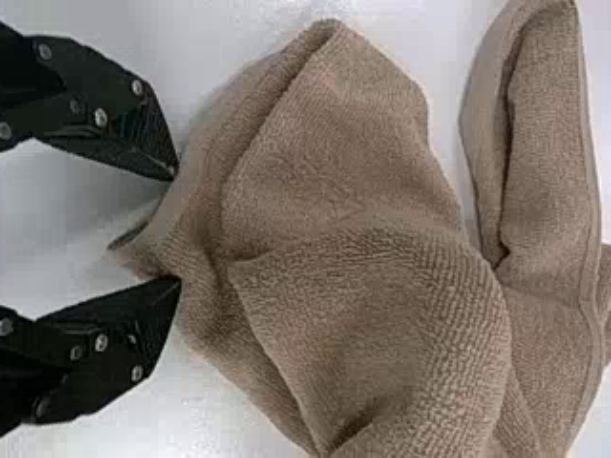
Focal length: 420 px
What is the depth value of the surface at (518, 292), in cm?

That's 25.6 cm.

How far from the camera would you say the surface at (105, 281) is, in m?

Looks like 0.213 m.

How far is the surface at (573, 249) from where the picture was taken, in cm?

Somewhere near 24.8 cm.

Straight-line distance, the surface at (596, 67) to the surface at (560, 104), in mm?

I get 120 mm.

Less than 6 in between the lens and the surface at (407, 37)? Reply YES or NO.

NO

